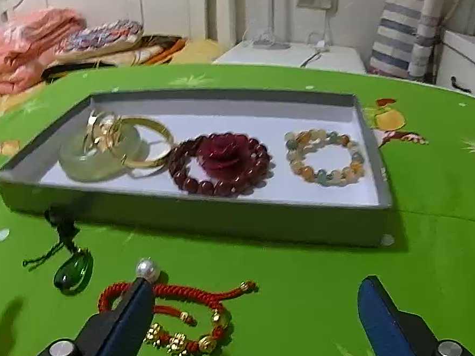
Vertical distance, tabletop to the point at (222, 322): 0.0 inches
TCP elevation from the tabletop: 1.4 inches
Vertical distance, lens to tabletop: 5.7 inches
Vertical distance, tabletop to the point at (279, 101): 0.8 inches
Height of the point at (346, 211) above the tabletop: 1.2 inches
